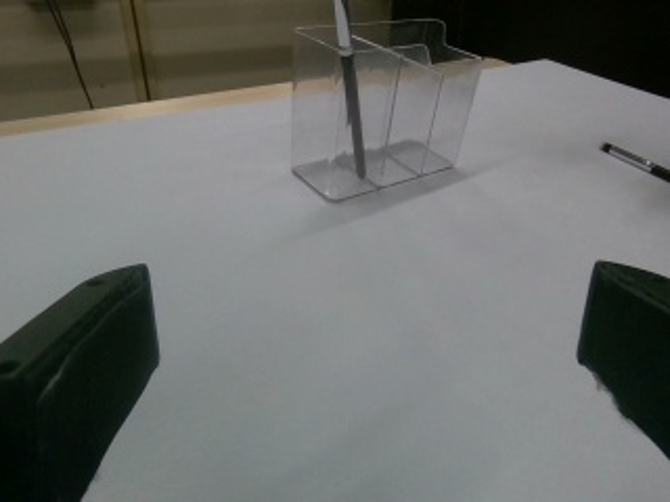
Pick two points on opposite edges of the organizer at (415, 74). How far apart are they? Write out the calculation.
Physical size ≈ 13.1 cm
Edge pixels: (294, 109), (470, 109)
Apparent size = 470 − 294 = 176 px
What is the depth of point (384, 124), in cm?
29.8
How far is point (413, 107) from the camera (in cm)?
30.4
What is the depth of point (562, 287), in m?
0.260
